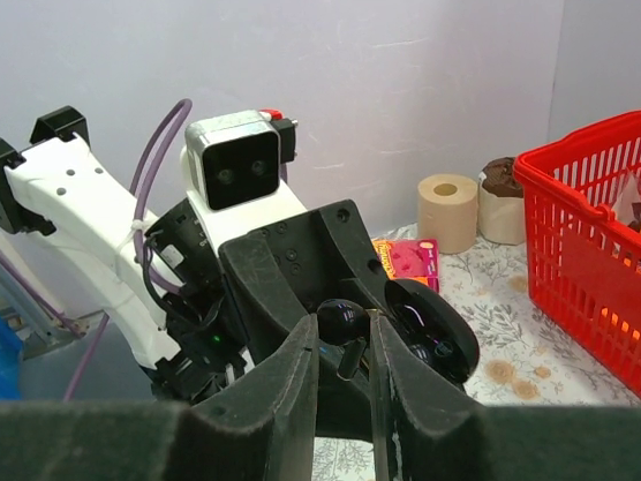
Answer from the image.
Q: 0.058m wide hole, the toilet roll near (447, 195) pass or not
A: nope
